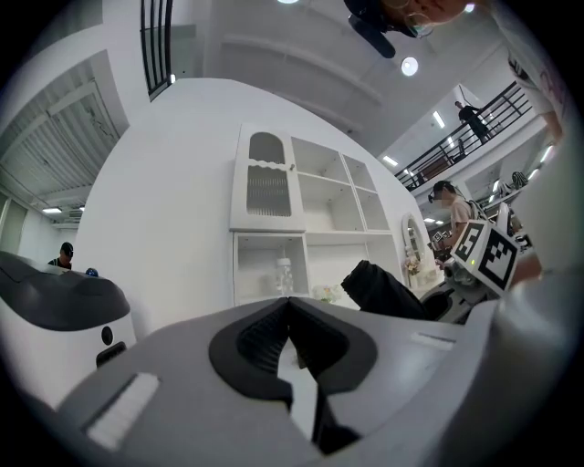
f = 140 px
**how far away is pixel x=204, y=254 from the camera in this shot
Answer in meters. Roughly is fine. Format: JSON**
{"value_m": 0.61}

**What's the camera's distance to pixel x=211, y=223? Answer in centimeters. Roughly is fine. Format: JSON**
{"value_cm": 67}

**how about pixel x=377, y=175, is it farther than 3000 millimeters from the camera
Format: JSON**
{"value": false}

